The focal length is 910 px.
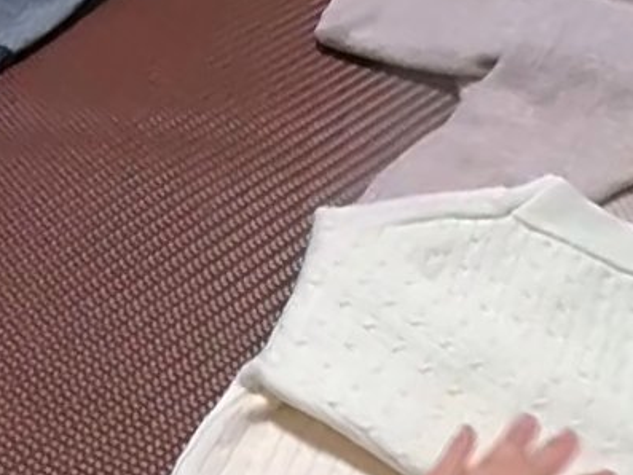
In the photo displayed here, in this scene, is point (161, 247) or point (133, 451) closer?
point (133, 451)

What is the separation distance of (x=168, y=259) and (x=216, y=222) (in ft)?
0.155

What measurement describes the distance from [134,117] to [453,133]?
25.5 centimetres

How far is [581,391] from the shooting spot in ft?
1.842

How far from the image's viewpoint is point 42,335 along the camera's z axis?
59.1cm

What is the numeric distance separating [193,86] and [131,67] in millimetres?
60

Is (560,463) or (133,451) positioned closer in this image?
(560,463)

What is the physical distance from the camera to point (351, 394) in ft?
1.758

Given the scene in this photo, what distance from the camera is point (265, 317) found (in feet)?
2.005

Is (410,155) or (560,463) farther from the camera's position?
(410,155)

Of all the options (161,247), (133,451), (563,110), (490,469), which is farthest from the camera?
(563,110)

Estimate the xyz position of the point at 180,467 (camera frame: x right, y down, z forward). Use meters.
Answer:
(-0.077, 0.129, 0.516)

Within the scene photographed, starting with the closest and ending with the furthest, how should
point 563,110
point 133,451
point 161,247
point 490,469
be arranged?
point 490,469, point 133,451, point 161,247, point 563,110

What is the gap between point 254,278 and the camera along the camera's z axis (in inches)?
24.93

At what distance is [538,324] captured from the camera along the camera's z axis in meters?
0.598

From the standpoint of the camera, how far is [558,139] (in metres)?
0.702

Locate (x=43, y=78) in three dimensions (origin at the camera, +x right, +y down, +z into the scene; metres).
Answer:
(-0.235, -0.137, 0.764)

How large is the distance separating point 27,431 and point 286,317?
0.563 feet

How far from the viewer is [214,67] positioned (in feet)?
2.547

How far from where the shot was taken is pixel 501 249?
62.5 cm

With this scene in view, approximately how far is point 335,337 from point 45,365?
186 mm

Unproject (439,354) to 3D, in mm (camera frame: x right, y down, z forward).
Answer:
(73, 70, 569)

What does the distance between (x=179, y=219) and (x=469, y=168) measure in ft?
0.711
